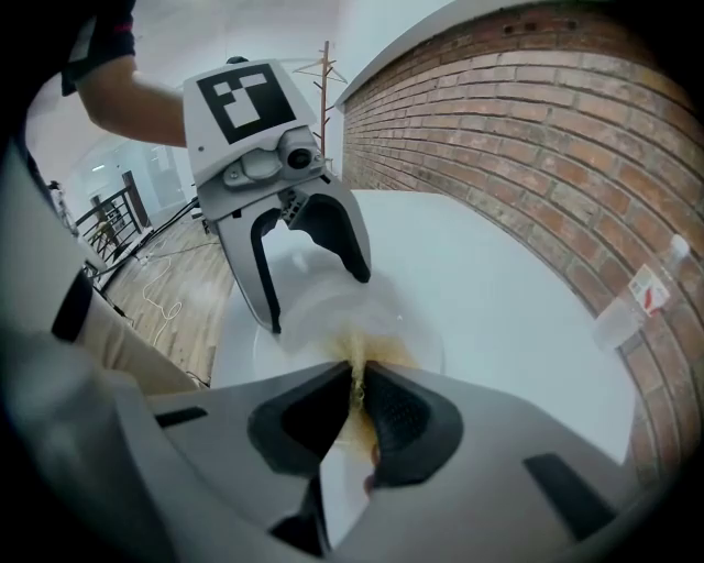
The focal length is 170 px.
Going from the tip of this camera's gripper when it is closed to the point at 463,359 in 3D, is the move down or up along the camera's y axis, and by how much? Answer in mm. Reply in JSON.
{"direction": "down", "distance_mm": 20}

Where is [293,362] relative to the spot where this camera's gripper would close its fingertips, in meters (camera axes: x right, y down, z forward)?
(-0.044, 0.012, 0.011)

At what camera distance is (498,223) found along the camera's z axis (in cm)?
37.2

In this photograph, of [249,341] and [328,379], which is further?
[249,341]

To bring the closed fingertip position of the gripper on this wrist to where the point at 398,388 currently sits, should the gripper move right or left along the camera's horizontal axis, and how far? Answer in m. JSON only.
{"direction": "right", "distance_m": 0.026}

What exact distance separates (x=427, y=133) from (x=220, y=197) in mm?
833

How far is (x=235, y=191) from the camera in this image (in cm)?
8.9

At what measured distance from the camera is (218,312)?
958 millimetres

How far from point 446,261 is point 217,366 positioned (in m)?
0.303

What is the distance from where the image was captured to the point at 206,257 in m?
1.395

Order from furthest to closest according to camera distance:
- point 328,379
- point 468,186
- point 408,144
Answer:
point 408,144
point 468,186
point 328,379

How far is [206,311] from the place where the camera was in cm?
95.5

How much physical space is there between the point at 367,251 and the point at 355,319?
0.067 metres

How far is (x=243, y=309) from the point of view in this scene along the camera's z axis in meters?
0.150

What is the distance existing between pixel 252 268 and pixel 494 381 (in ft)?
0.725

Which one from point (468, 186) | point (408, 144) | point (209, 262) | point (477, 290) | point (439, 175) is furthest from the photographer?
point (209, 262)

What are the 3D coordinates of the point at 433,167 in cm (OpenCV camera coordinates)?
(31.4, -46.3, 57.0)

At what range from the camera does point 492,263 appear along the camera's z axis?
241 mm

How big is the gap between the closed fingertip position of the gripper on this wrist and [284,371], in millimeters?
53

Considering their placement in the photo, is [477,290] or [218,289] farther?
[218,289]

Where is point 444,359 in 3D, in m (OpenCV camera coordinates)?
(0.077, 0.071, 0.128)

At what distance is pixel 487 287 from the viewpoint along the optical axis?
0.647 ft

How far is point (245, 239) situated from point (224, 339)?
0.326ft

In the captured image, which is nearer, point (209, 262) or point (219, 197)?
point (219, 197)

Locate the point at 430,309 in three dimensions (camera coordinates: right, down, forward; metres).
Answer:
(0.078, 0.032, 0.167)

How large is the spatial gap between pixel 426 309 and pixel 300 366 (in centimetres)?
13.3

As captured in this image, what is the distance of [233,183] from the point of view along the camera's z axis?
83mm
